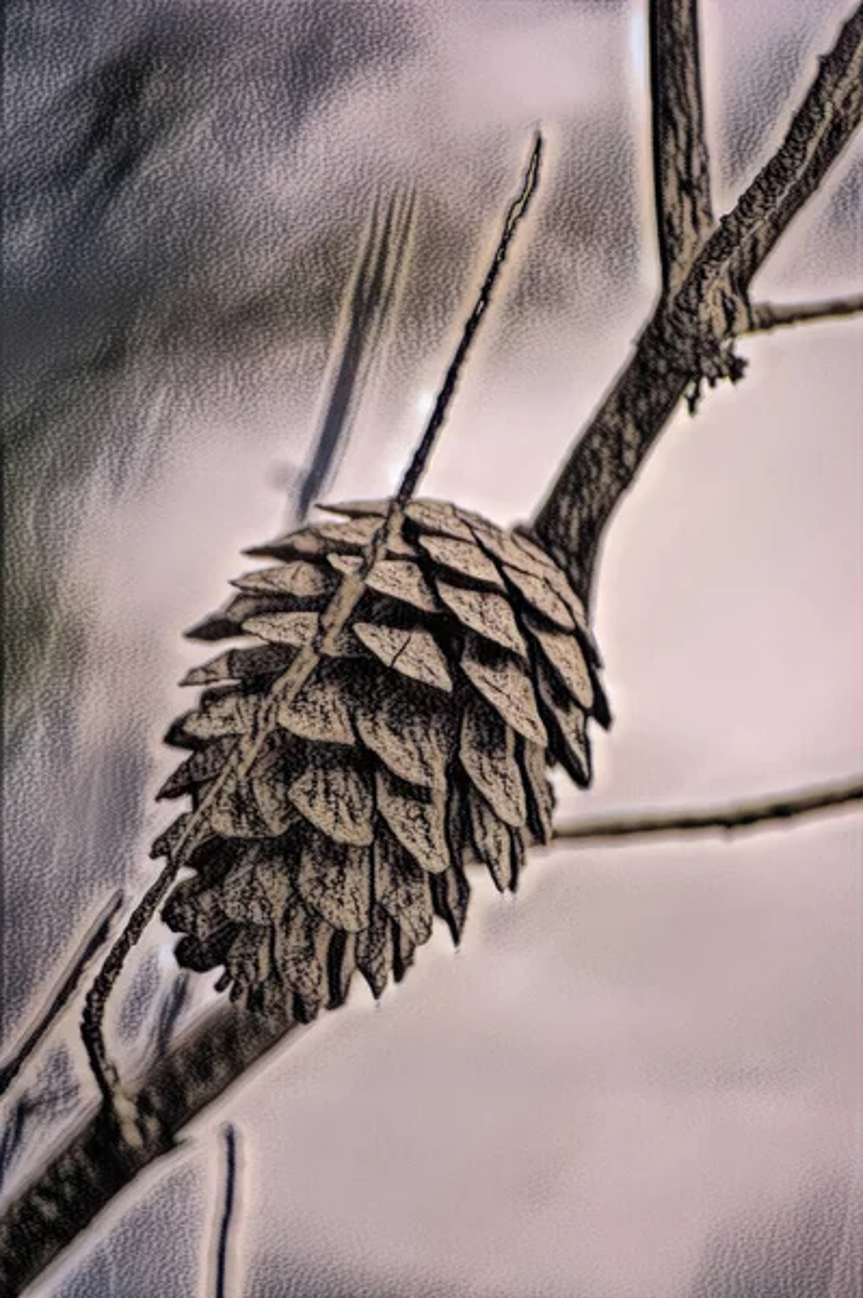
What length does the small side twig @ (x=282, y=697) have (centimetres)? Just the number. 11.7
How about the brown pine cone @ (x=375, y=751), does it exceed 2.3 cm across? Yep
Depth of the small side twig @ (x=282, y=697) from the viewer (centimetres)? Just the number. 24.1
